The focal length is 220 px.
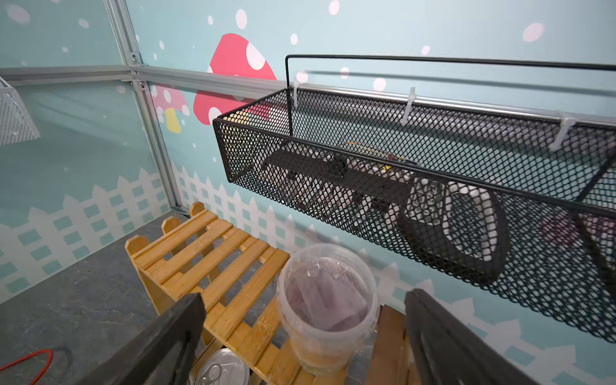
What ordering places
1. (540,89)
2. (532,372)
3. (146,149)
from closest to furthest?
(540,89), (532,372), (146,149)

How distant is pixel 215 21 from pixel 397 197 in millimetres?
452

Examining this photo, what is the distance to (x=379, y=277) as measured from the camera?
45.2 cm

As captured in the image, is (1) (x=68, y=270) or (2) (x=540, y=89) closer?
(2) (x=540, y=89)

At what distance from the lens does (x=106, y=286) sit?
0.51 m

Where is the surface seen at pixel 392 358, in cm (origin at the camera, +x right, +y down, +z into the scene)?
(7.1, 12.7, 17.1)

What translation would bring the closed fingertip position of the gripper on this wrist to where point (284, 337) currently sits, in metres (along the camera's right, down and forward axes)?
(-0.017, 0.071, 0.091)

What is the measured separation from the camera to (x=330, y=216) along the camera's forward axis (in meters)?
0.23

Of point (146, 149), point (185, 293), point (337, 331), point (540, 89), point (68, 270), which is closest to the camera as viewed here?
point (337, 331)

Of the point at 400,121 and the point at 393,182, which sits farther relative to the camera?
the point at 400,121

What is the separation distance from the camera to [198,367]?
374 mm

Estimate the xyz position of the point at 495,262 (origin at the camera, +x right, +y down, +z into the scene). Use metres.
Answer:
(0.147, 0.054, 0.165)

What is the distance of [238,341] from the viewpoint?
0.18 m

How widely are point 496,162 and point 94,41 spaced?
836mm

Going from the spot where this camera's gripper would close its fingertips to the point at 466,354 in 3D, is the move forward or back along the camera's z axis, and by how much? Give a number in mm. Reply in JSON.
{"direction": "back", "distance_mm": 32}

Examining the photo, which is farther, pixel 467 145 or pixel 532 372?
pixel 532 372

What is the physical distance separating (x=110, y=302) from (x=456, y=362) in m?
0.67

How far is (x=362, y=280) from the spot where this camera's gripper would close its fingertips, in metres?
0.07

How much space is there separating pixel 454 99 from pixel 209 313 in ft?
1.18

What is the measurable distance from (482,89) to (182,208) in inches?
34.11

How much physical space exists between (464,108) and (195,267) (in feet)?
1.12

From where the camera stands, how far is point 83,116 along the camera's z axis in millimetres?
543

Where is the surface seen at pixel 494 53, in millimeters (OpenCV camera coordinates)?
(215, -140, 242)

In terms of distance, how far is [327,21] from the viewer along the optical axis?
0.32m

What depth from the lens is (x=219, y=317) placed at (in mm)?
194

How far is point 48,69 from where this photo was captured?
1.503ft

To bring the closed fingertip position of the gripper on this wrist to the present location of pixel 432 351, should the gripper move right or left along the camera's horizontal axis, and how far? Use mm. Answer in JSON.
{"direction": "right", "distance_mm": 48}
